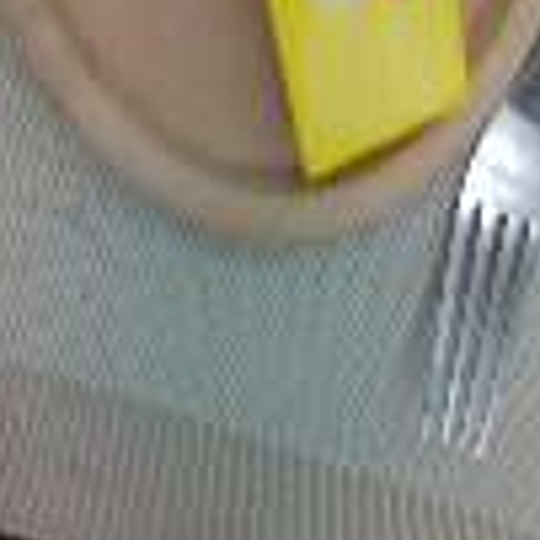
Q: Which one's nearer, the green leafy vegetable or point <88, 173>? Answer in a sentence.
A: This image doesn't seem to have a green leafy vegetable in it.
Q: What's the depth of point <270, 392> in this frame? Answer in a sentence.
A: Measured from the camera, point <270, 392> is 18.1 centimeters away.
Q: Give the pixel coordinates of the fork.
A: <483, 286>
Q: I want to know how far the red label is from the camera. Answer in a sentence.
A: No red label in view, so I can't say.
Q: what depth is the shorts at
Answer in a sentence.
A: I can't see the shorts here.
